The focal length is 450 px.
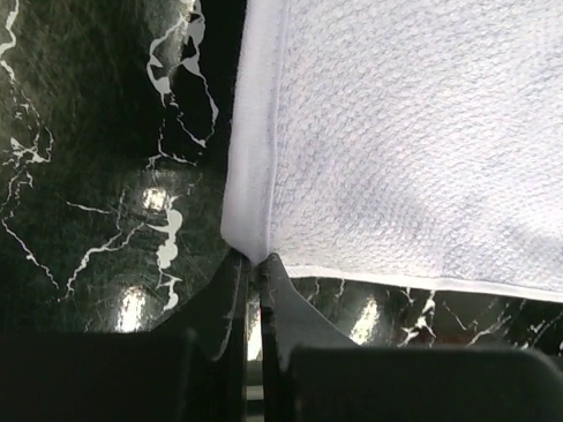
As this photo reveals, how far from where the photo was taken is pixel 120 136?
0.154m

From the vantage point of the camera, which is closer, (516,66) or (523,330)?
(516,66)

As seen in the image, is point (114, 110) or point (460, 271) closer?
point (114, 110)

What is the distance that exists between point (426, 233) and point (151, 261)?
12.3 cm

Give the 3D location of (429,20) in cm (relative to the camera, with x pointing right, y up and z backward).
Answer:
(5.5, 7.1, -16.6)

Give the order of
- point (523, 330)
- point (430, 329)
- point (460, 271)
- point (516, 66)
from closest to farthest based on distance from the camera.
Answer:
point (516, 66), point (460, 271), point (430, 329), point (523, 330)

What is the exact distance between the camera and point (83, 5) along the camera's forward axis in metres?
0.130

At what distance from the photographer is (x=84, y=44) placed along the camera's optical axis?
0.136 m

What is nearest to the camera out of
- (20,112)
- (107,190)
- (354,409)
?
(354,409)

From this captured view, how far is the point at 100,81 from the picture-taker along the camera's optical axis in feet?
0.469

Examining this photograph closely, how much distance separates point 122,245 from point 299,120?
85mm

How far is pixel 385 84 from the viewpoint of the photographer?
0.560ft

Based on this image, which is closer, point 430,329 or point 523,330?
point 430,329

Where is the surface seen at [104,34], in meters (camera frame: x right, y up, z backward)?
(-0.055, 0.055, -0.136)

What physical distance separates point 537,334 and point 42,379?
366 millimetres

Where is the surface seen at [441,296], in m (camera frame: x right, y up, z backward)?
(0.093, -0.050, -0.266)

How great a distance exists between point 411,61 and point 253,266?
0.335ft

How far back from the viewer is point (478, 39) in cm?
17.6

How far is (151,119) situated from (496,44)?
13.8 centimetres

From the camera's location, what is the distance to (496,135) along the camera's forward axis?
200 millimetres

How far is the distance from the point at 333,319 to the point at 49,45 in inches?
7.28

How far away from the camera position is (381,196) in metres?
0.189

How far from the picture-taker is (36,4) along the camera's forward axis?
0.413ft
